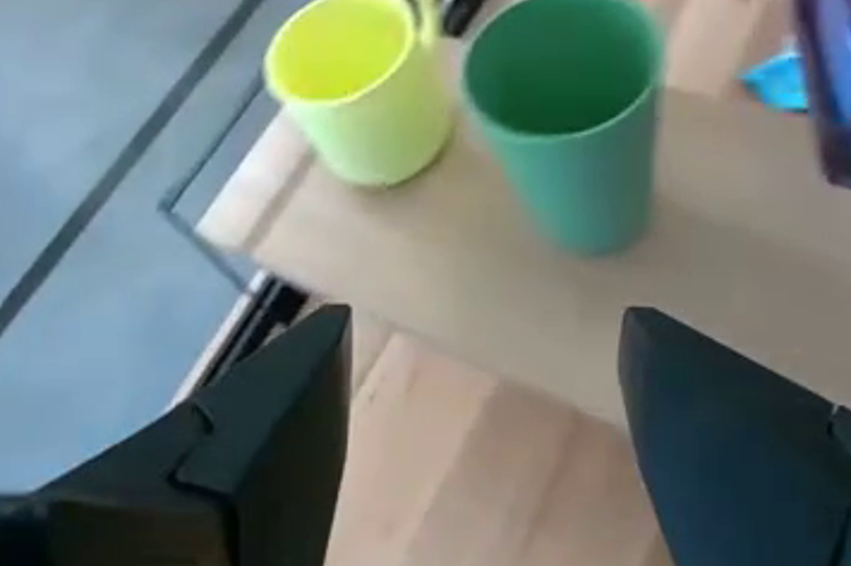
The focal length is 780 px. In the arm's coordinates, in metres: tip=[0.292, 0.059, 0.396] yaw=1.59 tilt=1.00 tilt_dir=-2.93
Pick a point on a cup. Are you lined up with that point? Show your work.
Cup: pixel (569, 109)
Where the gripper would land if lowered vertically: below the picture
Gap right in the picture ≈ 0.003 m
Gap up in the picture ≈ 0.217 m
Picture right, in the arm's axes = (cos(yaw), sin(yaw)) = (cos(1.59), sin(1.59)) = (-0.019, 1.000)
Picture up, in the arm's axes = (-sin(yaw), cos(yaw)) = (-1.000, -0.019)
Move = gap right × picture right + gap up × picture up = 0.003 × (-0.019, 1.000) + 0.217 × (-1.000, -0.019) = (-0.217, -0.001) m
New position = tip + move = (0.292, 0.059) + (-0.217, -0.001) = (0.075, 0.058) m
Length of the move = √((-0.217)² + (-0.001)²) = 0.217 m
Lined up (within 0.02 m)? 0.217 ≥ 0.02, so no
